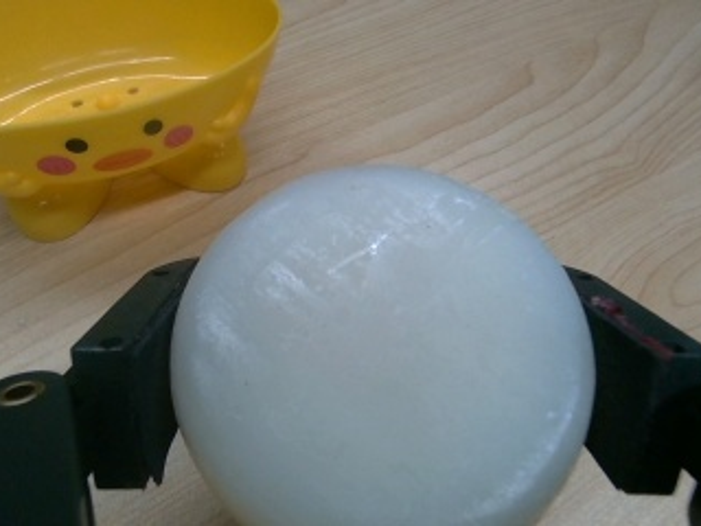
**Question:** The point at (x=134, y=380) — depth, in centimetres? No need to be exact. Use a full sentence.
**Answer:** The point at (x=134, y=380) has a depth from the camera of 6 centimetres.

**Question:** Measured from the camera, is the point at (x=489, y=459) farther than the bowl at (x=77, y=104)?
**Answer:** no

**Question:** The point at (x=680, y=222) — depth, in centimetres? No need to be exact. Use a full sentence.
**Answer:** The estimated depth of the point at (x=680, y=222) from the camera is 20 centimetres.

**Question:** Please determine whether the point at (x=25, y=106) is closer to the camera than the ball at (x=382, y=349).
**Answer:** no

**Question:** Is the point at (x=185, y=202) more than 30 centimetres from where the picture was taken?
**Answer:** no

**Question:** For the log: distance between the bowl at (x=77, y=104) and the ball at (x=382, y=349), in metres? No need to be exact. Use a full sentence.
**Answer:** The direct distance between the bowl at (x=77, y=104) and the ball at (x=382, y=349) works out to 0.16 metres.

